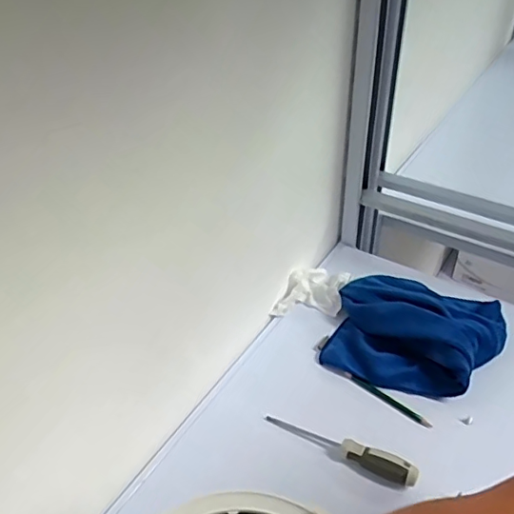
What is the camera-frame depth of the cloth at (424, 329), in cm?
76.4
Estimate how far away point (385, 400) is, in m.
0.701
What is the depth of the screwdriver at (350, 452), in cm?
64.2
